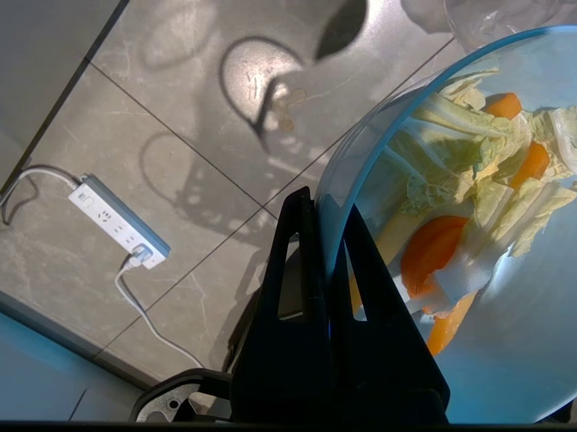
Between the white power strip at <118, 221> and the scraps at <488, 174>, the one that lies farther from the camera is the white power strip.
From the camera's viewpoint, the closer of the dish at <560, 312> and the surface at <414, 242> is the surface at <414, 242>.
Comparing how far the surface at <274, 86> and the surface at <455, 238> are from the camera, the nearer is the surface at <455, 238>.
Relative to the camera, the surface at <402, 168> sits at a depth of 11.5 centimetres.
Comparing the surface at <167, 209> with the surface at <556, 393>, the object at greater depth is the surface at <167, 209>.
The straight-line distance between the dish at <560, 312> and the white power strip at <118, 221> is 72.6 centimetres.
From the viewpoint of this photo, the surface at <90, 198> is 71.7 centimetres away.
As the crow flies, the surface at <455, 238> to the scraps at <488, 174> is 2.2 centimetres.
